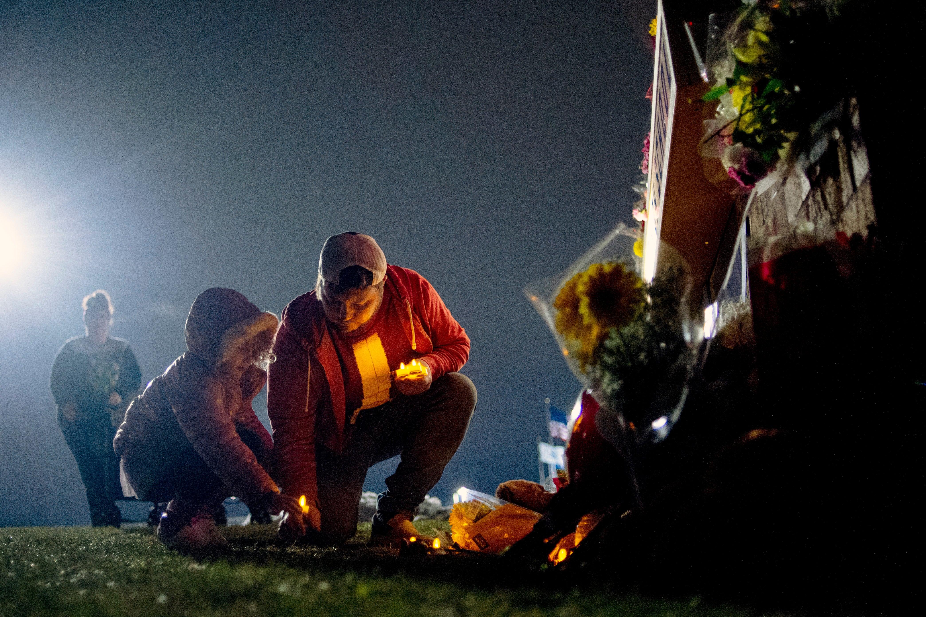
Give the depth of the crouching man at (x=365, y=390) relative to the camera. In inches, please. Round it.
87 in.

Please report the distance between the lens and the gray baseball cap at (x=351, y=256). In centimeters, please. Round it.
199 cm.

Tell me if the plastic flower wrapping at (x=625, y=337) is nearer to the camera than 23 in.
No.

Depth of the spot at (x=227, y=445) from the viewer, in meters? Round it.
1.98 m.

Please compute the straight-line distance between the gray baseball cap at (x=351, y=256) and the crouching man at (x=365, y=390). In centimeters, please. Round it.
52 cm.

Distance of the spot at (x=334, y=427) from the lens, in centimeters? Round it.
218 cm.

